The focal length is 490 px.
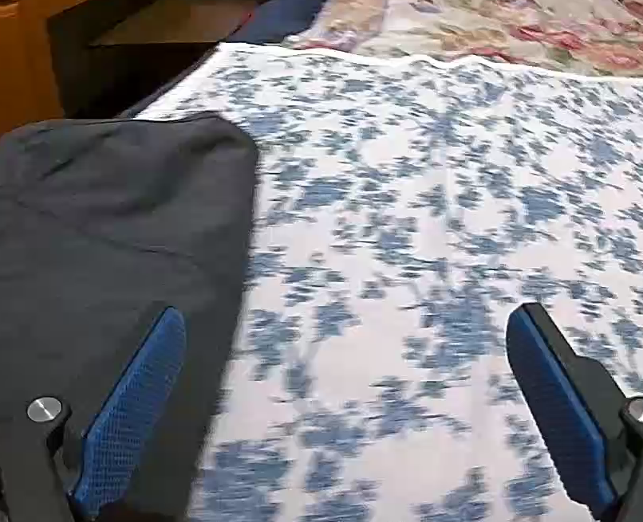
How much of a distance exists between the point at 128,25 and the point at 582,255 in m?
1.32

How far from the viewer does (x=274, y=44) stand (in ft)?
2.73

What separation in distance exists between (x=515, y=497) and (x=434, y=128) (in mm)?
440

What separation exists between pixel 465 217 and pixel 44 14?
3.189ft

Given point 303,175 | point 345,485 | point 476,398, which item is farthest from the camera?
point 303,175

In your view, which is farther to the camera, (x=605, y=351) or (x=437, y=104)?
(x=437, y=104)

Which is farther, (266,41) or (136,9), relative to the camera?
(136,9)

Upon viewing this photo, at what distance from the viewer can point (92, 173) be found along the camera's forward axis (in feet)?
1.07

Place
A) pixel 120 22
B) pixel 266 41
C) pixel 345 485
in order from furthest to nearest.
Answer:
pixel 120 22
pixel 266 41
pixel 345 485

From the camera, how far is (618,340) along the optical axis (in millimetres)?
303

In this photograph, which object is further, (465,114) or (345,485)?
(465,114)

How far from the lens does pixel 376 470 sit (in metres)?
0.24

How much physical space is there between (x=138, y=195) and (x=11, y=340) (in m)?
0.14

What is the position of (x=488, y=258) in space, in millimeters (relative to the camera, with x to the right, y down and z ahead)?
(132, 0, 377)

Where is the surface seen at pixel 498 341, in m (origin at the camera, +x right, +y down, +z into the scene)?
(0.114, 0.055, 0.307)

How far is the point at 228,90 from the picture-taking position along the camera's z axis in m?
0.64

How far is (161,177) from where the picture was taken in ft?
1.12

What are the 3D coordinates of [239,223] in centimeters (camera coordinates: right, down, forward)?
(-5.8, -2.6, 35.0)

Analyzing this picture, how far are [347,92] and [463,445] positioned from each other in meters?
0.52

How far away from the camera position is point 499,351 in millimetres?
300

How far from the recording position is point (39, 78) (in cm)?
89.0

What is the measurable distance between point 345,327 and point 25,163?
262 millimetres

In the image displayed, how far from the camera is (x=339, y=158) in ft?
1.65
